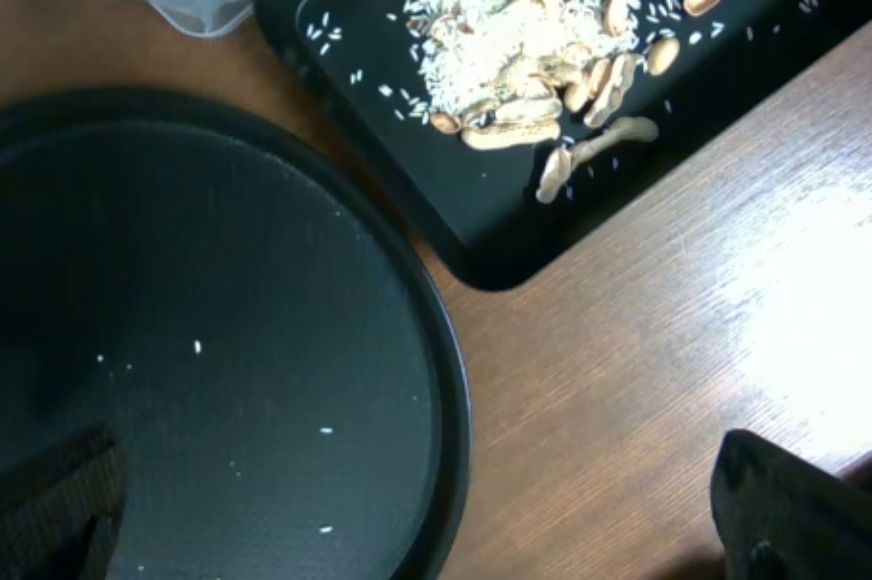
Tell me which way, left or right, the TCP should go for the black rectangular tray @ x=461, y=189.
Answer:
right
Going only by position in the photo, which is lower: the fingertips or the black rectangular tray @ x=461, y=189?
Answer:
the fingertips
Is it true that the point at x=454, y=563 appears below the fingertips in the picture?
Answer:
yes
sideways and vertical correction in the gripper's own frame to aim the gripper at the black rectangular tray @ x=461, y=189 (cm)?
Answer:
right: 2.3 centimetres / down: 4.3 centimetres
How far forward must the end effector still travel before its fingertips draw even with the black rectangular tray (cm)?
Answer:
23.3 centimetres
